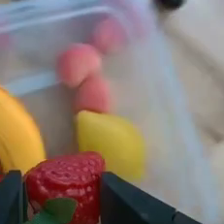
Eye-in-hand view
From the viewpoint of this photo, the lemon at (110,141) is 22.5cm away.
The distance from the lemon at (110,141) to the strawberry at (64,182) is 12.9cm.
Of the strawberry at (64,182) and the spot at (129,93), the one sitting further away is the spot at (129,93).
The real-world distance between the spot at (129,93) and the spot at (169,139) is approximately 5.2cm.
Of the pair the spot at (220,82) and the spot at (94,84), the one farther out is the spot at (220,82).
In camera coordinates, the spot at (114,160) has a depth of 22.2cm.
